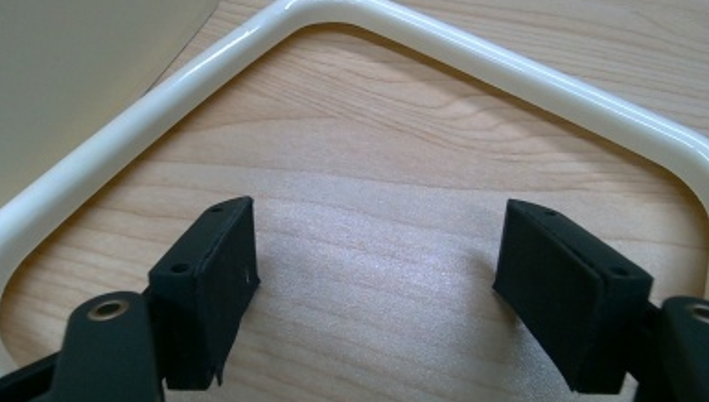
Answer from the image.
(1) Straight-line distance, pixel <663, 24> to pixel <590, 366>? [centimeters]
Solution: ~15.9 centimeters
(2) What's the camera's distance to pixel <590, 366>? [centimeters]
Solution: Looks like 7.0 centimeters.
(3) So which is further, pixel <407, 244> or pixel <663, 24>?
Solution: The farther one is pixel <663, 24>.
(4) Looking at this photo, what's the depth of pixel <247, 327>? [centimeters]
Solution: Estimated at 9.9 centimeters.
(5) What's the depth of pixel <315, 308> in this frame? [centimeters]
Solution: Roughly 10.2 centimeters from the viewpoint.
